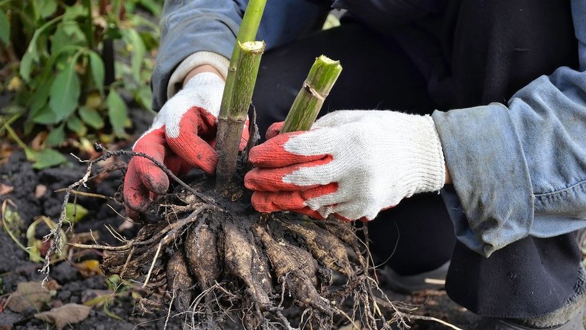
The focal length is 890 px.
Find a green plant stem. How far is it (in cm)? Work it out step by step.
Position in the image: (237, 112)
Edges: (220, 189), (256, 41)
Apparent size = √((256 - 220)² + (189 - 41)²) = 152 px
Physical size ≈ 14.4 cm
Depth = focal length × physical size / apparent size = 890 × 14.4 / 152 = 84.3 cm
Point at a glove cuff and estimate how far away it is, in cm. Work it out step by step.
Position in the image: (428, 156)
Edges: (424, 115), (431, 191)
Apparent size = √((431 - 424)² + (191 - 115)²) = 76 px
Physical size ≈ 7.1 cm
Depth = focal length × physical size / apparent size = 890 × 7.1 / 76 = 83.1 cm
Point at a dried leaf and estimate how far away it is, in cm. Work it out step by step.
Position in the image: (28, 296)
Edges: (6, 304), (49, 290)
Apparent size = √((49 - 6)² + (304 - 290)²) = 45 px
Physical size ≈ 5.0 cm
Depth = focal length × physical size / apparent size = 890 × 5.0 / 45 = 98.9 cm
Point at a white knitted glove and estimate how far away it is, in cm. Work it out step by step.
Position in the image: (347, 165)
Edges: (244, 179), (442, 151)
Apparent size = √((442 - 244)² + (179 - 151)²) = 200 px
Physical size ≈ 18.4 cm
Depth = focal length × physical size / apparent size = 890 × 18.4 / 200 = 81.9 cm
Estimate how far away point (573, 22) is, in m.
0.852
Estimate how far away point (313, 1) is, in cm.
109.4
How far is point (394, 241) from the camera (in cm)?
110.8
